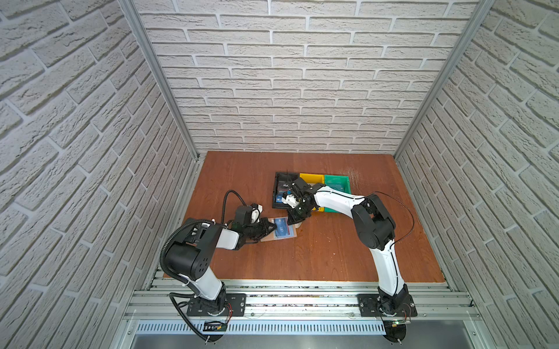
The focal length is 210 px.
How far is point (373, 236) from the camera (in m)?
0.56
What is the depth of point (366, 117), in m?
1.10
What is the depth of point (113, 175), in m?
0.67
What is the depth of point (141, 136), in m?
0.80
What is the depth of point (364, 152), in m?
1.28
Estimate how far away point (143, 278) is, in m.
0.83
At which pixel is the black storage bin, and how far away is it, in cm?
(282, 181), 109.6 cm
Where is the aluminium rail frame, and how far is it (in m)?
(284, 301), 0.789 m
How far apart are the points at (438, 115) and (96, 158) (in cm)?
130.5
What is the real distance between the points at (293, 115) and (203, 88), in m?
0.45
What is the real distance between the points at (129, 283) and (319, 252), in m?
0.71
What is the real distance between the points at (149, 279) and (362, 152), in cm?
123.0
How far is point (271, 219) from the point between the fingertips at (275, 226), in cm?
4.6
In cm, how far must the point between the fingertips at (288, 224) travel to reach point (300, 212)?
13.3
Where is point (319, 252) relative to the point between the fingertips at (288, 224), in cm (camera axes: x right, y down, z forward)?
13.0, 10.1, -7.5
